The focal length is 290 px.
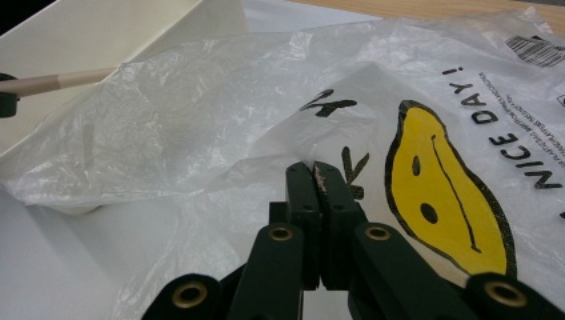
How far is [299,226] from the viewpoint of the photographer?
3.06 inches

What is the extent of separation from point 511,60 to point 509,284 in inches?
9.88

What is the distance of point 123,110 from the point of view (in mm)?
203

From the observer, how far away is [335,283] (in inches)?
3.00

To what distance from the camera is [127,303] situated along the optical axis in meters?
0.21

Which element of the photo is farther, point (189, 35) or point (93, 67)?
point (93, 67)

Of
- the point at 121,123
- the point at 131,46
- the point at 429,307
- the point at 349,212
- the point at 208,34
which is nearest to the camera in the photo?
the point at 429,307

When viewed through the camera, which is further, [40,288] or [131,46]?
[131,46]

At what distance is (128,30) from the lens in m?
0.38

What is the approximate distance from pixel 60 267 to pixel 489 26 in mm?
424

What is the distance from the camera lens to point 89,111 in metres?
0.19

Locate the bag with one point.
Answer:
(200,100)

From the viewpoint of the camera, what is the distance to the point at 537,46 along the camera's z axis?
0.760ft

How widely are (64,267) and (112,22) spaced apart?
0.29m

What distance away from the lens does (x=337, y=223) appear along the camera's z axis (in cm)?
7.6

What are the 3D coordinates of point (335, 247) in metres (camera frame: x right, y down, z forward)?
(0.014, 0.023, 0.076)

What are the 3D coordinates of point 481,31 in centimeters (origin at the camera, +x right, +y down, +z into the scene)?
(17.5, -11.3, 25.2)

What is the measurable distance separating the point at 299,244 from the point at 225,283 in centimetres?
1.8
